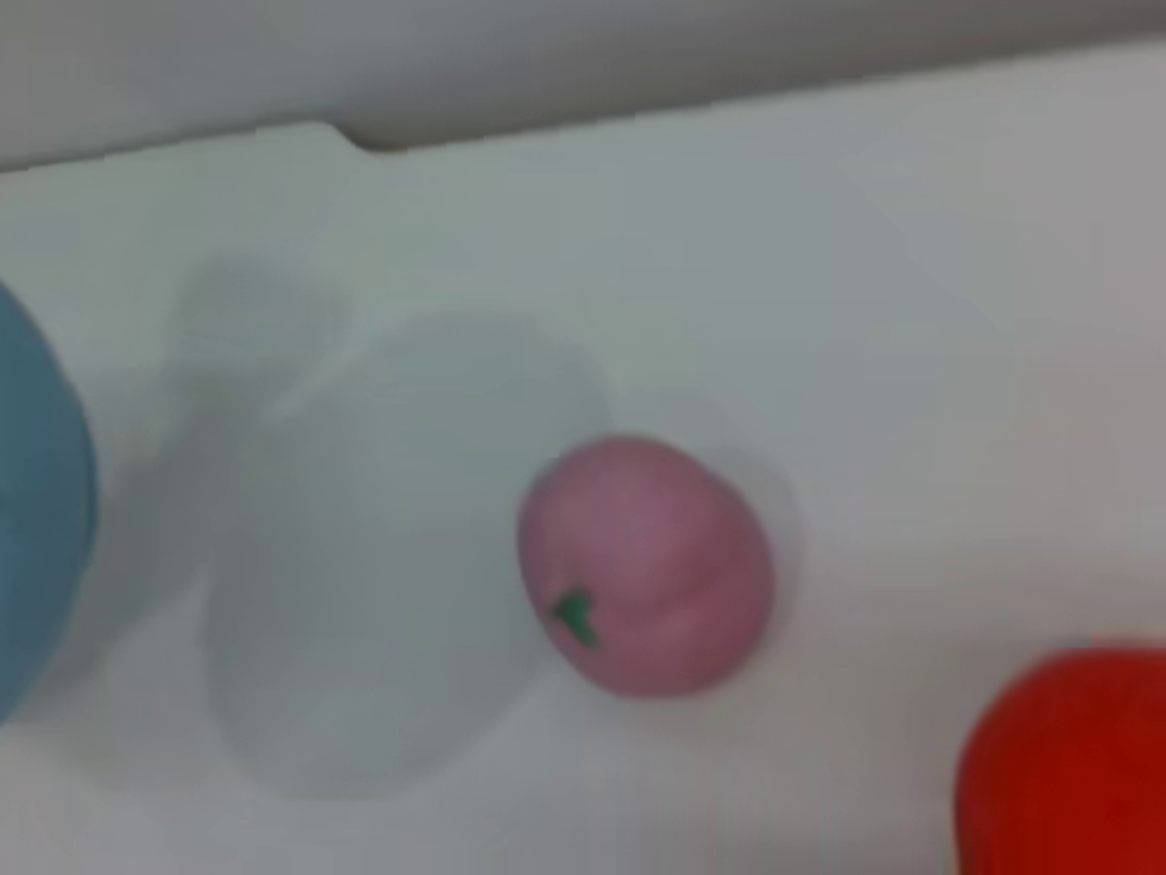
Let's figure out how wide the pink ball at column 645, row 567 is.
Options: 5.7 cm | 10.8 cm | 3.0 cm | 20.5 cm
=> 5.7 cm
